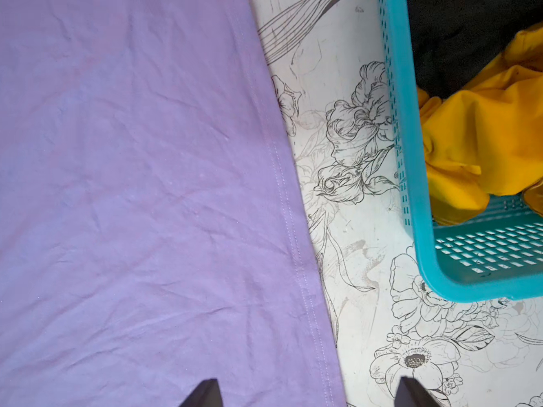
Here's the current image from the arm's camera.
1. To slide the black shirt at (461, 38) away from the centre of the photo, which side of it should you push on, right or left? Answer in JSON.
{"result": "left"}
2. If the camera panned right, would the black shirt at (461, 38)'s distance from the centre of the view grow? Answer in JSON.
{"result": "no"}
